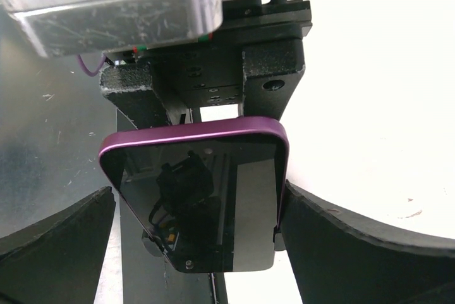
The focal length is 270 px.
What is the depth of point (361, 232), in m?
0.085
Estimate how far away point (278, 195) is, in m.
0.121
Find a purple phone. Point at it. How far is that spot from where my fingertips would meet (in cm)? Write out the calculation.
Where the fingertips would meet: pixel (193, 187), depth ≈ 14.9 cm
Purple phone: pixel (196, 173), depth ≈ 11.2 cm
Forward = object depth - fingertip depth = 11.2 - 14.9 = -3.7 cm
Right of the fingertips ≈ 0.2 cm
Down from the fingertips ≈ -1.0 cm
Total distance = sqrt(forward^2 + right^2 + down^2) = sqrt((-3.7)^2 + 0.2^2 + (-1.0)^2) = 3.8 cm
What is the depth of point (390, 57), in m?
0.363
